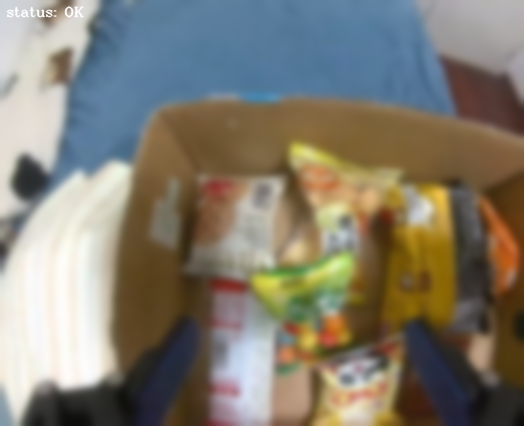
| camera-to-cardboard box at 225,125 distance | 18.6 centimeters |
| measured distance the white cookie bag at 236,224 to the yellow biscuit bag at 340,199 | 8.2 centimeters |
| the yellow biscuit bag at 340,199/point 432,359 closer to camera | Point 432,359 |
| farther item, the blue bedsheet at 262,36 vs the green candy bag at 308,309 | The blue bedsheet |
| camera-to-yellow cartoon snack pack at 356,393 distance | 18.1 centimeters |
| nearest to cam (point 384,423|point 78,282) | Point 384,423 |
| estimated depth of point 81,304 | 22.2 centimeters |
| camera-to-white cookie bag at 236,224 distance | 22.3 centimeters |
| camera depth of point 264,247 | 21.6 centimeters |
